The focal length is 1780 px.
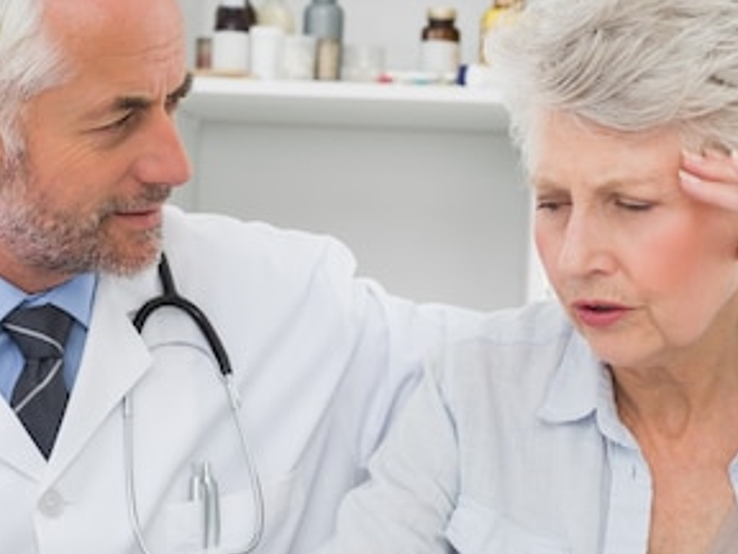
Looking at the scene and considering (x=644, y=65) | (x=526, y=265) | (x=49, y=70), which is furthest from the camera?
(x=526, y=265)

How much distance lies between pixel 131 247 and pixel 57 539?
0.28m

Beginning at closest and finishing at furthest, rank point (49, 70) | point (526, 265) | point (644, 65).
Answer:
1. point (644, 65)
2. point (49, 70)
3. point (526, 265)

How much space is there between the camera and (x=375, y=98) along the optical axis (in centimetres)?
215

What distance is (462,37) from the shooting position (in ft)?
7.87

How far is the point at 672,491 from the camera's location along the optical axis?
1.42 m

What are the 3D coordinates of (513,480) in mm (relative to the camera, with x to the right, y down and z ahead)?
(116, 163, 1422)

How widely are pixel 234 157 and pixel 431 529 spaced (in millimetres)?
1143

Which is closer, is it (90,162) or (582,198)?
(582,198)

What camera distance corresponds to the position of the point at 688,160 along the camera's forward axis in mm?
1329

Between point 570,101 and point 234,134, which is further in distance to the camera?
point 234,134

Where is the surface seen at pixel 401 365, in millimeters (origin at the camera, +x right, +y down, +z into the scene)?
(31, 87, 1743)

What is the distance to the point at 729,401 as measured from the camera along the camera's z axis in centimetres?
144

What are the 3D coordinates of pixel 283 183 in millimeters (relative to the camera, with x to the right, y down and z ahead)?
(-119, -129, 2468)

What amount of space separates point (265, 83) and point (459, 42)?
292 mm

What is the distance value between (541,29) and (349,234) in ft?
3.63

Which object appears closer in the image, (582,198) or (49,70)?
(582,198)

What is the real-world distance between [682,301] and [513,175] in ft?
3.62

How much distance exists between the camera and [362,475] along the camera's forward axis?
1.71m

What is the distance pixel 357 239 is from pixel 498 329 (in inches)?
37.2

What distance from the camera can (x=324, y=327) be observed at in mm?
1738

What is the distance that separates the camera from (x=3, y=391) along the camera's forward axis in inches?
63.6

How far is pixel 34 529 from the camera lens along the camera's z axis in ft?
5.03
